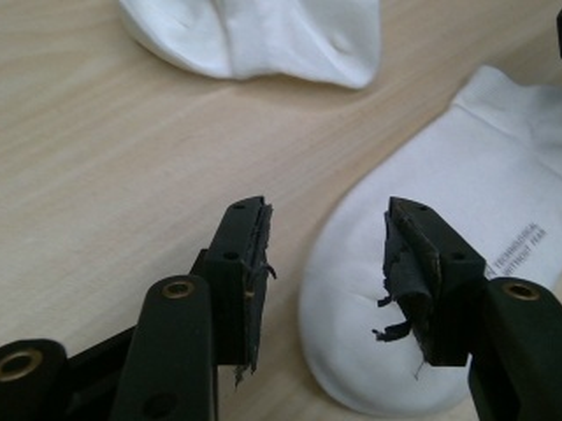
**Which of the two, point 492,320 or point 90,162, is further from the camera?**
point 90,162

**I need to know: is point 7,18 over 7 cm from the camera? True or false?**
true

**What's the distance to point 376,242 from the camera position? (in cm)**
14.1 cm

**Say how much deeper point 462,34 sits than point 287,314. (in cm)**
8.3 cm

**does point 432,153 exceed 40 cm in distance from the camera
True or false?**
false

